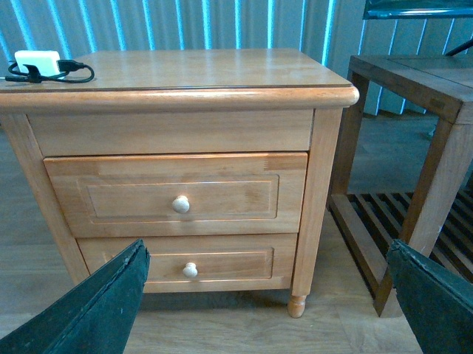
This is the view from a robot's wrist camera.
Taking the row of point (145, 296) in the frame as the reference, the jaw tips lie above it.
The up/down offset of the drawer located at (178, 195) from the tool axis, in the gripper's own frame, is 165 mm down.
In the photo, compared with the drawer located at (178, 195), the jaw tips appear lower.
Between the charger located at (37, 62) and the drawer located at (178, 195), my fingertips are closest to the drawer.
